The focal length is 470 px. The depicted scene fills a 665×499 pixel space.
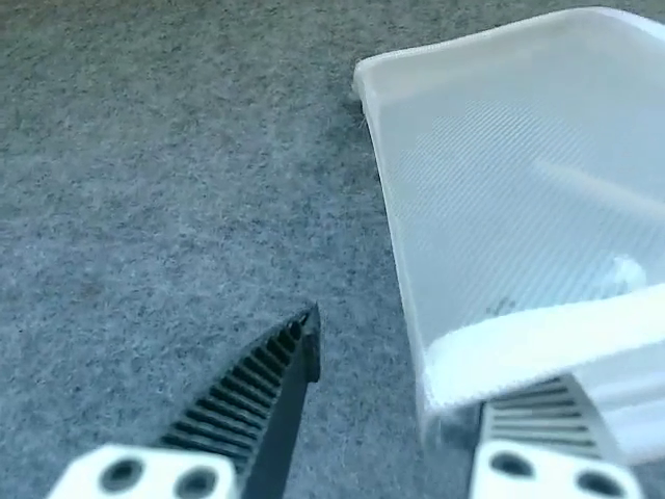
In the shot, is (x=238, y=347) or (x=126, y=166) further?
(x=126, y=166)

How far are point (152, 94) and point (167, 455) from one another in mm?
267

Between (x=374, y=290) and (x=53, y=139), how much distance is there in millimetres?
213

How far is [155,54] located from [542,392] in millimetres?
315

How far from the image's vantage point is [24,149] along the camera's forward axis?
277mm

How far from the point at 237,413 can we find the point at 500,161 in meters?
0.187

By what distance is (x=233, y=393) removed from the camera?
3.83 inches

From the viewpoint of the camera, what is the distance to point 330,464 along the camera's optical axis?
17.7cm

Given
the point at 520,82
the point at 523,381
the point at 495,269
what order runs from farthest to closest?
the point at 520,82 > the point at 495,269 > the point at 523,381

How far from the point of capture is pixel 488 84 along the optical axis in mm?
256

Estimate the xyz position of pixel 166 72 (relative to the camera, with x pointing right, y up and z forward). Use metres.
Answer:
(-0.108, 0.113, 0.303)

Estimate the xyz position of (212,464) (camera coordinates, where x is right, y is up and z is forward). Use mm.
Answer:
(-20, -35, 76)

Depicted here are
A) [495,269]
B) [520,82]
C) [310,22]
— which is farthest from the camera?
[310,22]

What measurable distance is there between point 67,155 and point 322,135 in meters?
0.148

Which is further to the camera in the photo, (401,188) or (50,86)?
(50,86)

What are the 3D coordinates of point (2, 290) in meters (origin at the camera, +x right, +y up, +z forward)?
(-0.160, -0.021, 0.227)

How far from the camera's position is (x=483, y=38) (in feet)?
0.873

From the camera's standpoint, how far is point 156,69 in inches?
12.01

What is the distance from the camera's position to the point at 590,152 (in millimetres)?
231

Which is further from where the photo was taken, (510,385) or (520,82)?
(520,82)

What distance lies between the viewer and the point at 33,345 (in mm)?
211

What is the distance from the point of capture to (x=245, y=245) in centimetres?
23.1

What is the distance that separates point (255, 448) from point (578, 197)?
19.5 centimetres
